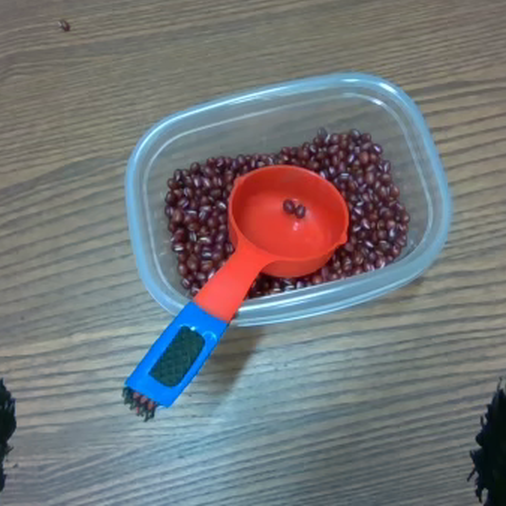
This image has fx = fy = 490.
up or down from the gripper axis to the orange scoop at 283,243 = Down.
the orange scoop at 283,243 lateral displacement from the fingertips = 1.7cm to the right.
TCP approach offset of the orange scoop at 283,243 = 17.8cm.
